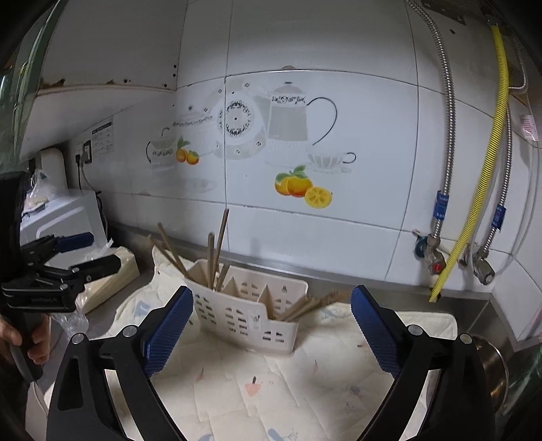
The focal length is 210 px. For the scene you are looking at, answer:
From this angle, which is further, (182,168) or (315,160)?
(182,168)

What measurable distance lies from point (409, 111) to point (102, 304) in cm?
78.2

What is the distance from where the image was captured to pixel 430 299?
0.312 m

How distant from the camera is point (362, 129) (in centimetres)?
27.3

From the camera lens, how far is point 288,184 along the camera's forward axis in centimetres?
35.1

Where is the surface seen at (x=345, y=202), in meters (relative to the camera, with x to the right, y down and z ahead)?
(0.126, -0.047, 0.331)

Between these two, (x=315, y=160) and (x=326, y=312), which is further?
(x=326, y=312)

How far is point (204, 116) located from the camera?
34.5cm

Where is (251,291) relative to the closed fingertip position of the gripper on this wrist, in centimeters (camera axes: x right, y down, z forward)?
(-3.4, 6.9, 22.5)

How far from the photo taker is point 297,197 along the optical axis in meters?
0.356

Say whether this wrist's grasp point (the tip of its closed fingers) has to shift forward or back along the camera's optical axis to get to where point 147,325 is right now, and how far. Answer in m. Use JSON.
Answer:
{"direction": "back", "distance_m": 0.057}

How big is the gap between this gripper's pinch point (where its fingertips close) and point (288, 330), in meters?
0.204

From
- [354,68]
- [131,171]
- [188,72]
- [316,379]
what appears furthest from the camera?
[131,171]

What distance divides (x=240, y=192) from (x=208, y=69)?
0.261m

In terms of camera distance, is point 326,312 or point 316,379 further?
point 326,312

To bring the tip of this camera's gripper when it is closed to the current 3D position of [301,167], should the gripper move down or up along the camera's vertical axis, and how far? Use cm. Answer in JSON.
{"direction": "up", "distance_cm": 14.1}

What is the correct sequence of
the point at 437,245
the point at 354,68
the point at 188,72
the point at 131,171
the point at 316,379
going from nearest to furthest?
the point at 354,68, the point at 437,245, the point at 316,379, the point at 188,72, the point at 131,171

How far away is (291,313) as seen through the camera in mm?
262

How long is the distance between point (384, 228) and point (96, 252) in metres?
0.665

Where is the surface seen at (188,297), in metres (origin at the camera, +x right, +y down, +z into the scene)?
(-0.045, 0.037, 0.105)

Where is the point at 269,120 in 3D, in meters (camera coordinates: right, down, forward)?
(-0.001, -0.184, 0.315)

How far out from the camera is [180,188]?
0.432m

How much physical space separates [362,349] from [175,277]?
0.459 meters

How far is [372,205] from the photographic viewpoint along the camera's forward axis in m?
0.316

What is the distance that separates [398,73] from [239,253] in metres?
0.465

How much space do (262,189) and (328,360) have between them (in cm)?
33.9

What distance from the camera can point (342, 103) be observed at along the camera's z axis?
0.267 meters
